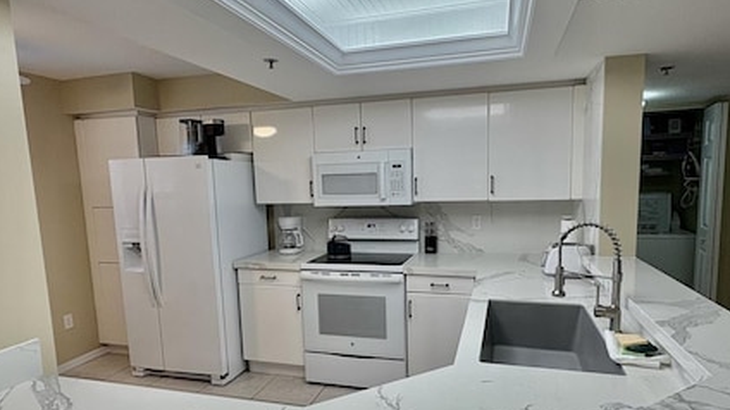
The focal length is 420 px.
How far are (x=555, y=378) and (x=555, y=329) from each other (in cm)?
85

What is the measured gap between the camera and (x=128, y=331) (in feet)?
10.6

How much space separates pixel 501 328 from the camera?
6.60ft

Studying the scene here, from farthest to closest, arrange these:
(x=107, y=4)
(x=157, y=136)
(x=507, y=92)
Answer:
1. (x=157, y=136)
2. (x=507, y=92)
3. (x=107, y=4)

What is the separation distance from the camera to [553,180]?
2930 millimetres

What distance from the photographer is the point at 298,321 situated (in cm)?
312

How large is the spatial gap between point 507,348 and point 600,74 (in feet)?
5.46

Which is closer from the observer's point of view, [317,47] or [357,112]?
[317,47]

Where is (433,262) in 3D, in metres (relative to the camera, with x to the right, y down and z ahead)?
(0.50, 0.43, 2.99)

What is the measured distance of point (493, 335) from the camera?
2.01 meters

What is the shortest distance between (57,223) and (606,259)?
13.1 feet

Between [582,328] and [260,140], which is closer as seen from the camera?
[582,328]

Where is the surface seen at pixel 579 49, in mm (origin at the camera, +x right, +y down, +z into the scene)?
(1106, -789, 2191)

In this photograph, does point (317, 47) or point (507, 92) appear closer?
point (317, 47)

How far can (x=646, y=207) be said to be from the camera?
435 cm

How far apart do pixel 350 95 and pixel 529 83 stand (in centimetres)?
126

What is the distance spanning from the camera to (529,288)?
7.13 ft

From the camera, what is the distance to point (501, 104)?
3.01 meters

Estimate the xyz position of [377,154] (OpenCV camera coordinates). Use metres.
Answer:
(0.10, -0.36, 3.14)

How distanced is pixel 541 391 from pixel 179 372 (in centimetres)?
294

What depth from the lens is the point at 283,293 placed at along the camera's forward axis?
10.3 ft

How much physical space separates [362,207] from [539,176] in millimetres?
1396

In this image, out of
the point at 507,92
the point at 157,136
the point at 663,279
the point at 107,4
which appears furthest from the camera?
the point at 157,136
